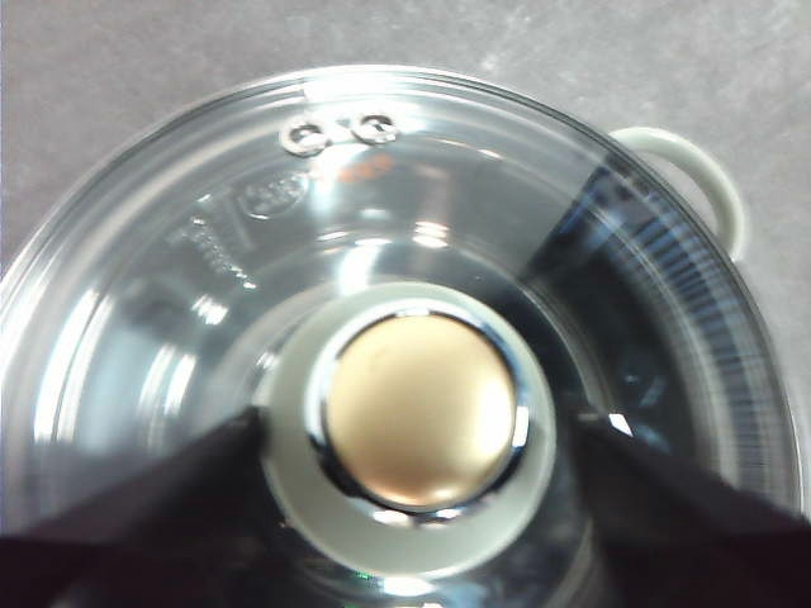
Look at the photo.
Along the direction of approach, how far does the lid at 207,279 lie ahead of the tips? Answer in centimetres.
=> 8.0cm
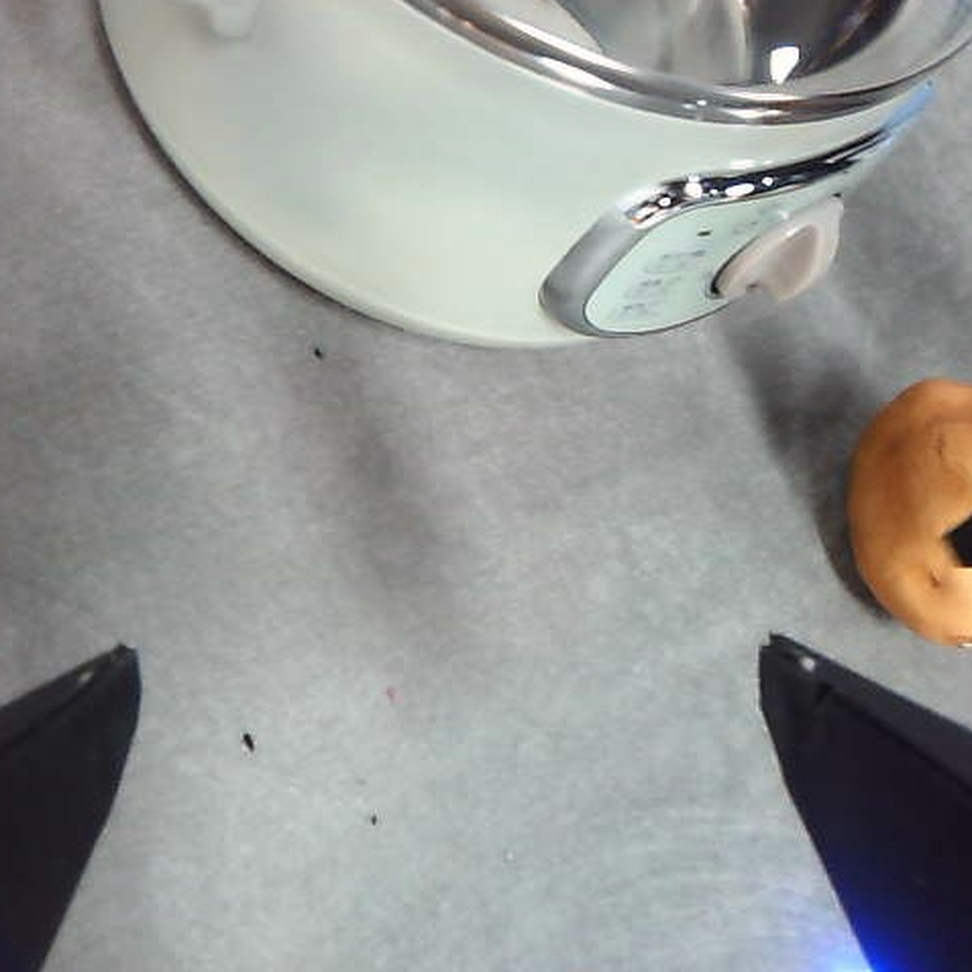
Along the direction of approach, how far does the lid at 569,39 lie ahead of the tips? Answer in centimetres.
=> 9.4cm
